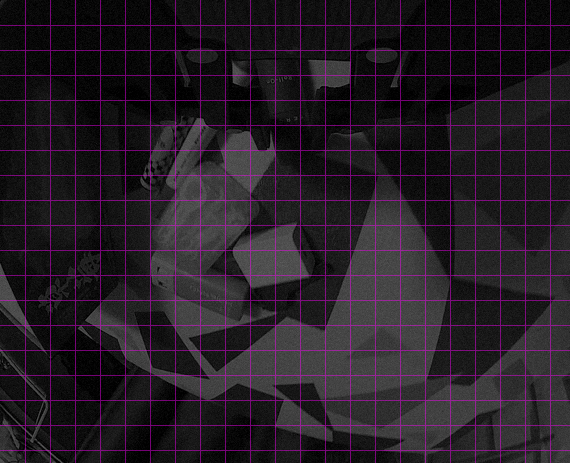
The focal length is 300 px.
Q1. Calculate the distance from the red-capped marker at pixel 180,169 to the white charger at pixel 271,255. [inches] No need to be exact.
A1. 3 inches

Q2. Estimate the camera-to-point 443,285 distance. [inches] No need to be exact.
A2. 8 inches

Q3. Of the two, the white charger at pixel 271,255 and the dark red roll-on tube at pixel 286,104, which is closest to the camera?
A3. The dark red roll-on tube

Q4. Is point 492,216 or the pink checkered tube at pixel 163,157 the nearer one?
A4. Point 492,216

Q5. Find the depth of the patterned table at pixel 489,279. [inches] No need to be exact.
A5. 8 inches

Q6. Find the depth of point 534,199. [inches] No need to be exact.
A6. 6 inches

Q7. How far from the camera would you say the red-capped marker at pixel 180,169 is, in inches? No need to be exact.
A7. 8 inches

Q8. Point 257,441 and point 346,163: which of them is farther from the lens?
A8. Point 257,441

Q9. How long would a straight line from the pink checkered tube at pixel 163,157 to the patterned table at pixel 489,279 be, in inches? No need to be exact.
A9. 10 inches

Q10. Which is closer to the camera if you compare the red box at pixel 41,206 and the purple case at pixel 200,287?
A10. The red box

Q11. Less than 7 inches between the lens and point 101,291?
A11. No

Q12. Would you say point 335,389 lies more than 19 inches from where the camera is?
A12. No

